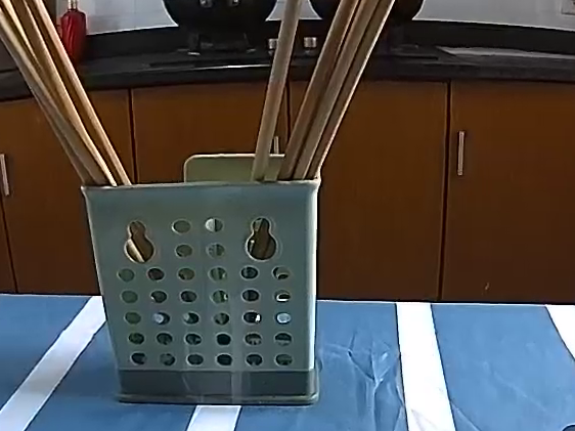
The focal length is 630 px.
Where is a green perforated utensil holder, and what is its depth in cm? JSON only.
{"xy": [205, 263], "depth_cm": 35.4}
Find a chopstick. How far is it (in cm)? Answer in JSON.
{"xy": [307, 124], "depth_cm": 31.3}
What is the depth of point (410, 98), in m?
1.426
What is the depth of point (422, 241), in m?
1.568
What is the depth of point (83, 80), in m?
1.399
